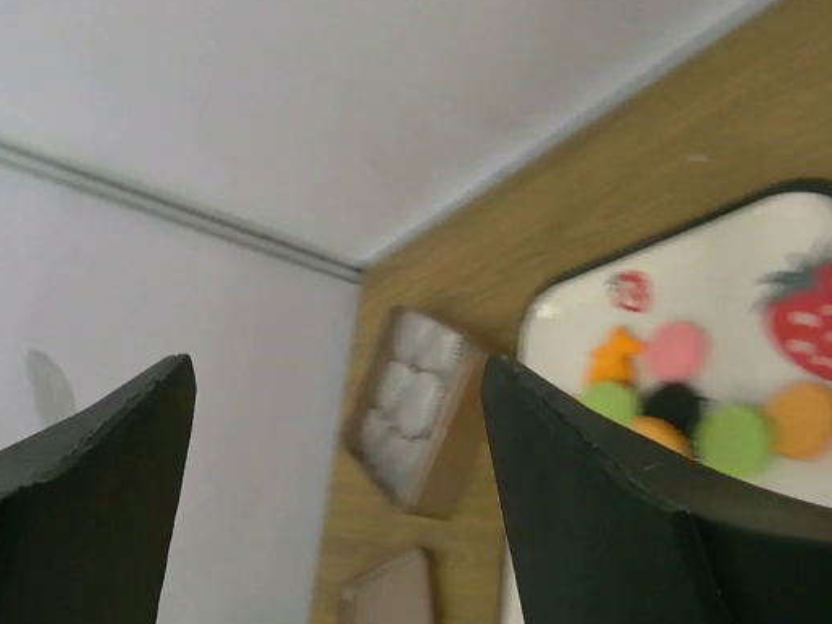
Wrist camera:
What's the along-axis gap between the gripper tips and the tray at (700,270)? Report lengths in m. Approximately 0.267 m.
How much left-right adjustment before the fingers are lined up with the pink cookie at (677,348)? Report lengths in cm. 25.1 cm right.
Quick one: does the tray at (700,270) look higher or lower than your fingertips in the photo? The tray at (700,270) is higher in the photo.
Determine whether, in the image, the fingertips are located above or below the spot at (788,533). The fingertips appear above the spot at (788,533) in the image.
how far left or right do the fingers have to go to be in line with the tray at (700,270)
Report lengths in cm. Something like 27.1 cm right.
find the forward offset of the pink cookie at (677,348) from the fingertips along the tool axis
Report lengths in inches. The pink cookie at (677,348) is 8.6 in ahead.
